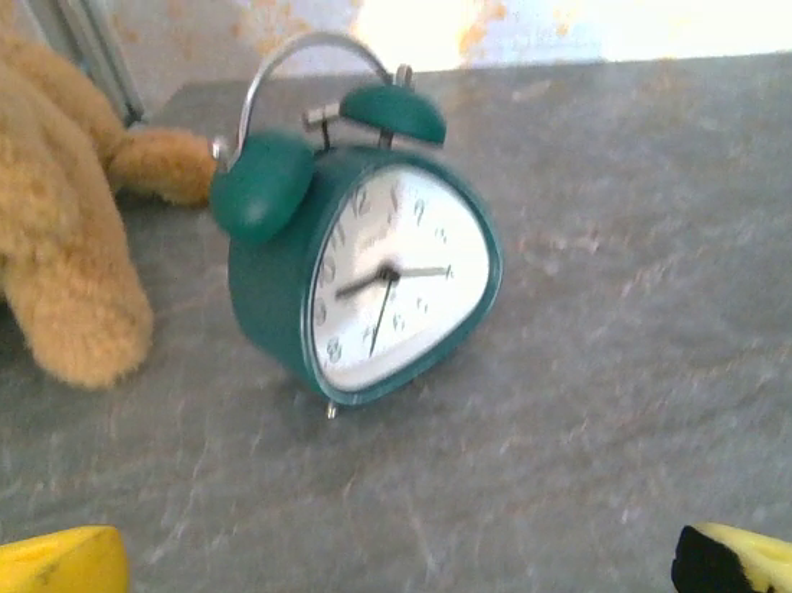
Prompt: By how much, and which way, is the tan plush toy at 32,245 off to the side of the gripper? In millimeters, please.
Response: 123 mm to the left.

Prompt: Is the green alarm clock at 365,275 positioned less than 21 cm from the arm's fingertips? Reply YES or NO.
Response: YES

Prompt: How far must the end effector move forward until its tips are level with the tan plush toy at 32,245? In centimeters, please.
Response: It's 11.7 cm.

